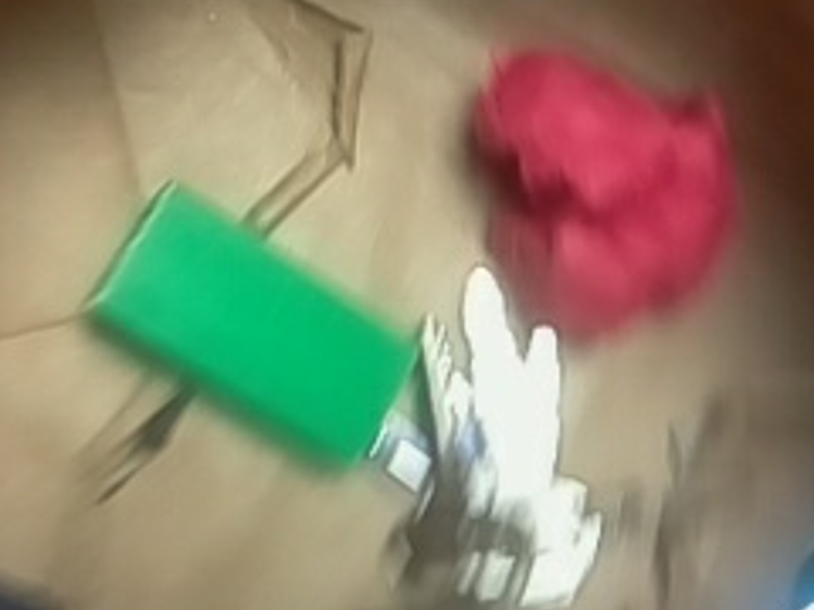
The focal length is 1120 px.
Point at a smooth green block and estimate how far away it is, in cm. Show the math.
Location: (218, 306)
Edge pixels: (127, 247), (386, 415)
Span in the image = sqrt((386 - 127)^2 + (415 - 247)^2) = 309 px
True span: about 6.1 cm
Distance = focal length * true span / span in the image = 1120 * 6.1 / 309 = 22.1 cm
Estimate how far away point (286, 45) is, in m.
0.238
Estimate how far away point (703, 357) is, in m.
0.233
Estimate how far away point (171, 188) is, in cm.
22.3
